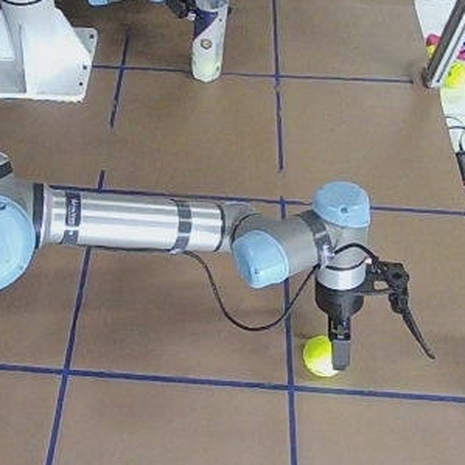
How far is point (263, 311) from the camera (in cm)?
108.9
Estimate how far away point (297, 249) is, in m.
0.762
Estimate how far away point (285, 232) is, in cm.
77.0
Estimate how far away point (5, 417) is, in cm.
98.0
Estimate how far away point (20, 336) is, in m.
1.062
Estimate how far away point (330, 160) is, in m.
1.306
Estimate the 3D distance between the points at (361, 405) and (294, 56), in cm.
90.3
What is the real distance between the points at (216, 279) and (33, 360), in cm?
37.6
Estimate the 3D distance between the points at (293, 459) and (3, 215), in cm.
64.3
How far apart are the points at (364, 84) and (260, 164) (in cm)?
38.5
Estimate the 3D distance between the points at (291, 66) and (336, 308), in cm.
81.9
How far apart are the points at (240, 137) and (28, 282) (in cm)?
58.6
